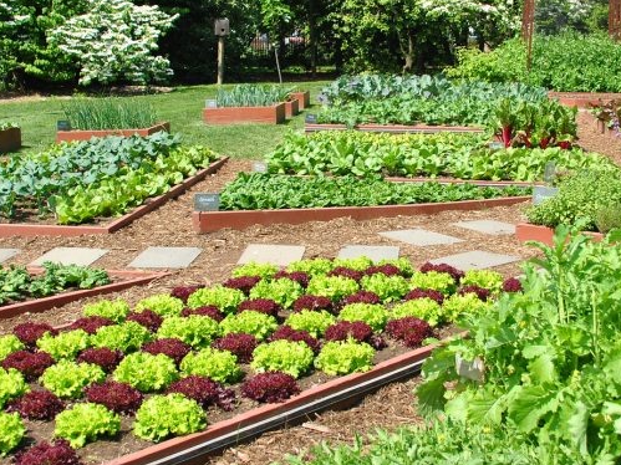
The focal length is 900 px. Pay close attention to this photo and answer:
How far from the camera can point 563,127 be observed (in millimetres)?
9544

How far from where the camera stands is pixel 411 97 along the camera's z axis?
13.5 meters

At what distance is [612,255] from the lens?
11.0 ft

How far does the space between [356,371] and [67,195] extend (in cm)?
439

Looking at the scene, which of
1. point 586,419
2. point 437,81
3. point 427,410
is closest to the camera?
point 586,419

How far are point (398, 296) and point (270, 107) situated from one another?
9.31 meters

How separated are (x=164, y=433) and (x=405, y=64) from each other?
2629cm

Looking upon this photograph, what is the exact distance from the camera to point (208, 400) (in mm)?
3867

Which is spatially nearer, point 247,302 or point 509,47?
point 247,302

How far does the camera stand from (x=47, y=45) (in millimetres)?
21718

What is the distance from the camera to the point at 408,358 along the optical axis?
4.24m

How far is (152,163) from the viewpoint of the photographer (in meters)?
9.25

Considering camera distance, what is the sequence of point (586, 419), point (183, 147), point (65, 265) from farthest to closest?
point (183, 147) → point (65, 265) → point (586, 419)

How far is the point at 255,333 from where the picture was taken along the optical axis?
4.61 meters

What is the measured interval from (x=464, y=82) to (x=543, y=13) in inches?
134

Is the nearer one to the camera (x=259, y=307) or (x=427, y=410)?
(x=427, y=410)

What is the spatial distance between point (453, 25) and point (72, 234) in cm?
2055

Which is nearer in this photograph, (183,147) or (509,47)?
(183,147)

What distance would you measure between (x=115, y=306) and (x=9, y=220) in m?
3.07

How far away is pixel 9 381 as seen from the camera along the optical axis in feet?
13.2

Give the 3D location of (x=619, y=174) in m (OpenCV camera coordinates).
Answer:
(2.48, -0.46, 6.98)

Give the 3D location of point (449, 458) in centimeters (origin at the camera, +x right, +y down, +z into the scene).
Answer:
(41, 65, 262)

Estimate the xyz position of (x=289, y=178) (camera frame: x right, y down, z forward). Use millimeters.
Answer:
(-181, -486, 8028)
